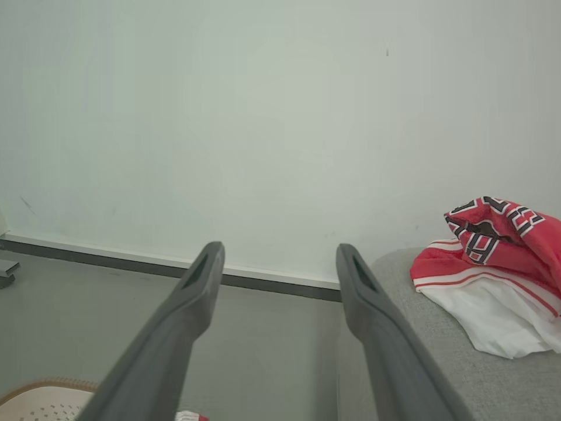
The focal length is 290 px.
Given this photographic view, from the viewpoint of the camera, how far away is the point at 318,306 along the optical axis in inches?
29.75

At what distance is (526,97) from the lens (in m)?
0.515

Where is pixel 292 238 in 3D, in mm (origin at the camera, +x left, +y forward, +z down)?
(-28, 708, 69)

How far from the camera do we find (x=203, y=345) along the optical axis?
62.2cm

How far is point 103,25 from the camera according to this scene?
56.8 centimetres

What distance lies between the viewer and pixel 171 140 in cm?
64.6

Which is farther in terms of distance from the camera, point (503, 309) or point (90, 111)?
point (90, 111)

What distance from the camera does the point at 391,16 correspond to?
50.1cm

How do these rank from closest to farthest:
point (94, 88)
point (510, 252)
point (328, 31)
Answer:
point (510, 252) < point (328, 31) < point (94, 88)

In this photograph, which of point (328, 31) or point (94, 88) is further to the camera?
point (94, 88)

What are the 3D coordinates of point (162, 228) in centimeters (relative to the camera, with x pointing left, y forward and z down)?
(31.5, 75.0, 4.9)

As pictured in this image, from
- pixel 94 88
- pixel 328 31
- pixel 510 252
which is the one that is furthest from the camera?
pixel 94 88

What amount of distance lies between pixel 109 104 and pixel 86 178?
0.207m

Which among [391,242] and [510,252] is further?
[391,242]

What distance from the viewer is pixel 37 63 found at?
0.614 m

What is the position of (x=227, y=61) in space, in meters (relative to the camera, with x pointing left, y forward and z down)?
(0.104, 0.566, -0.287)

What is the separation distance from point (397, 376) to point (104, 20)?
74.8 centimetres

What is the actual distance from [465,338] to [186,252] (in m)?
0.672

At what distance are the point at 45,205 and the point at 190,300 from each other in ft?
3.041

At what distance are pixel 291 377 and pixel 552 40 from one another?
792 mm

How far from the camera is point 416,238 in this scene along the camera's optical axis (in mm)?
664

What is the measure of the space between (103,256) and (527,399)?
3.062ft

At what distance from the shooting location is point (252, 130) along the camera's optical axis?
2.010ft
